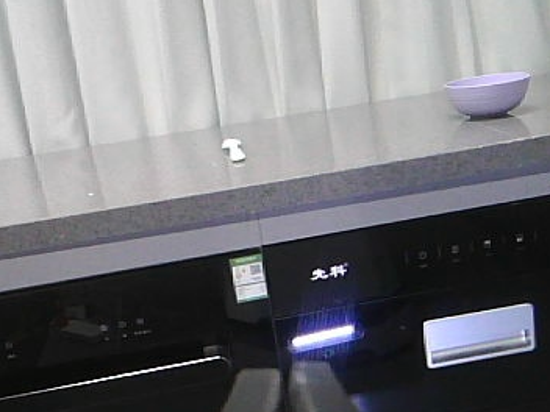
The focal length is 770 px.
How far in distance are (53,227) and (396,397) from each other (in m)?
0.534

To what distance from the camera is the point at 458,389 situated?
44.05 inches

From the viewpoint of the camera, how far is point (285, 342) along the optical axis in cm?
107.1

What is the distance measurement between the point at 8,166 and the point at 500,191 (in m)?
0.937

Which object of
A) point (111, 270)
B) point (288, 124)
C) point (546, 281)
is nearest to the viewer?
point (111, 270)

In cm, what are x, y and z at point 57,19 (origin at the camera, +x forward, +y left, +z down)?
(155.0, 43.1, -37.0)

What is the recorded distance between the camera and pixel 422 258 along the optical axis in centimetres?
106.4

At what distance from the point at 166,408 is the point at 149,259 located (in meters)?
0.208

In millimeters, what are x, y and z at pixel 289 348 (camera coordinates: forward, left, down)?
(1074, -21, 200)

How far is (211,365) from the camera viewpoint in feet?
3.457

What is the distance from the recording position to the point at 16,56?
5.135 ft

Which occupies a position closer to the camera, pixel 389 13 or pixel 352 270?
pixel 352 270

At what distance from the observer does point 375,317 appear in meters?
1.077

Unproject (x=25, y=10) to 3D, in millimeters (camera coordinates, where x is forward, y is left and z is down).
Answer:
(1529, 486, -382)

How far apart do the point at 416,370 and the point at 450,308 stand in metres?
0.103

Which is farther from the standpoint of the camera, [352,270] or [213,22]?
[213,22]

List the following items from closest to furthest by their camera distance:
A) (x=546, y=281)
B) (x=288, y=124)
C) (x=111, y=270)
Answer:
(x=111, y=270) → (x=546, y=281) → (x=288, y=124)

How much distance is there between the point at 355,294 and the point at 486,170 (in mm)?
244

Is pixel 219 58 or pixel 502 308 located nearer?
pixel 502 308

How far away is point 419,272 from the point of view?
1.071 m

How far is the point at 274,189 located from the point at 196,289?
17.3 centimetres

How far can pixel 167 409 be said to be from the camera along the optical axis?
1.051 m

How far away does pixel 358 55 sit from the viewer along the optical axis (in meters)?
1.634
